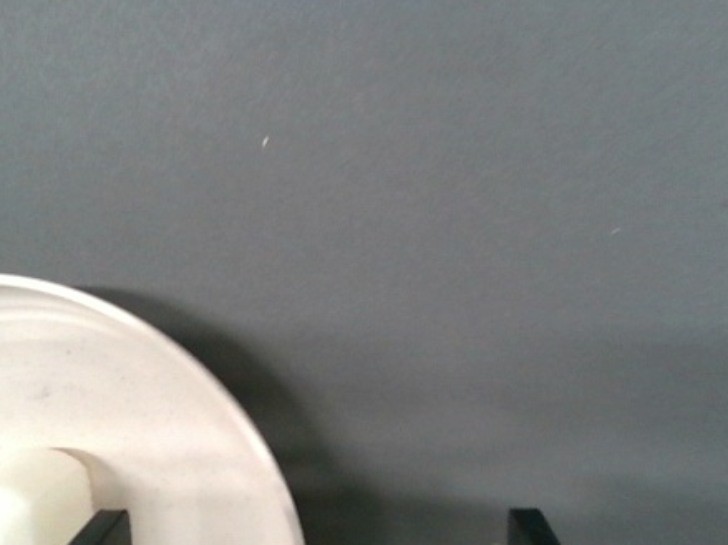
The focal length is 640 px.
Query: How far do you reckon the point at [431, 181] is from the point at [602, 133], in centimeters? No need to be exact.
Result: 5 cm
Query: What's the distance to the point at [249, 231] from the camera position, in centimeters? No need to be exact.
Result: 21 cm
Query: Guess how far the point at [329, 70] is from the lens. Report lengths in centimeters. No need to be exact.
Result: 20 cm
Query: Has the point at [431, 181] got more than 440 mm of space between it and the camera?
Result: No
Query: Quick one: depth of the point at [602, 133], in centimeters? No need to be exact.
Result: 19 cm
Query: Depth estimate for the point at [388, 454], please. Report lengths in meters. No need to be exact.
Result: 0.22 m
